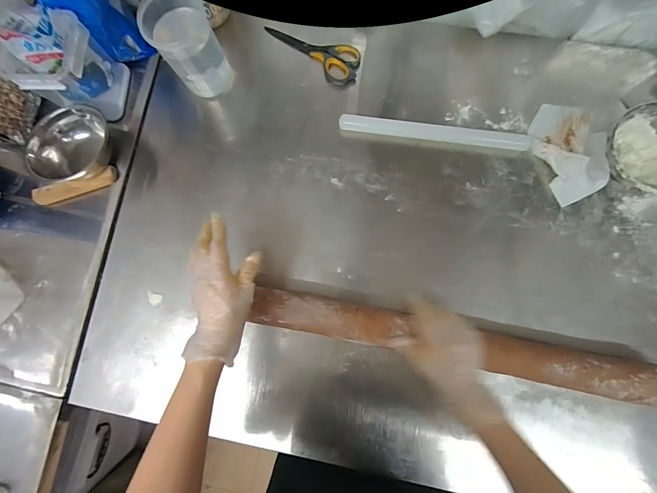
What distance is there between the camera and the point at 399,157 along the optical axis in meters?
0.53

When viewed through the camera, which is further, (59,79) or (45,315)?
(45,315)

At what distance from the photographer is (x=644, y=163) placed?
510mm

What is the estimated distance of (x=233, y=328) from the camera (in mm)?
378

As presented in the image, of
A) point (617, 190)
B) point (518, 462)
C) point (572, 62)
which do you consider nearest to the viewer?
point (518, 462)

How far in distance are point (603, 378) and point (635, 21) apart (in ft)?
1.86

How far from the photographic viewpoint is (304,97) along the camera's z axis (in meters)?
0.55

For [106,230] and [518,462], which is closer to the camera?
[518,462]

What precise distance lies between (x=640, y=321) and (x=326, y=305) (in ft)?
1.69

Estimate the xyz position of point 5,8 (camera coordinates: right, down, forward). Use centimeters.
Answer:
(-48.6, -35.8, 45.5)

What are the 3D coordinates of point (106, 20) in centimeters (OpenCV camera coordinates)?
(-36.2, -36.7, 49.3)

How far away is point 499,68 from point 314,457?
0.79m

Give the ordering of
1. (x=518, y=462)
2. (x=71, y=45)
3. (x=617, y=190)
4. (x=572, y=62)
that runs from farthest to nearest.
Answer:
(x=572, y=62)
(x=617, y=190)
(x=71, y=45)
(x=518, y=462)

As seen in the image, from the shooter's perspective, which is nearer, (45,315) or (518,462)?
(518,462)

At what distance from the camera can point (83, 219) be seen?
0.55 meters

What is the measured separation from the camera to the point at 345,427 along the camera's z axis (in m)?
0.49

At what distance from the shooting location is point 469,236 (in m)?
0.51

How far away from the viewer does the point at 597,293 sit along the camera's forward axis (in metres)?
0.50

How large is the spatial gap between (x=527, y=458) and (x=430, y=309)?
0.686 ft

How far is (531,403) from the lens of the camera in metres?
0.49

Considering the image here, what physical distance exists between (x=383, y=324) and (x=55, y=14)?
0.69 m

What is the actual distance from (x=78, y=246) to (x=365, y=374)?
0.55 m

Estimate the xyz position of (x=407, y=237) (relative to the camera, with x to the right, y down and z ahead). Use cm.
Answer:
(13.6, -1.6, 52.3)
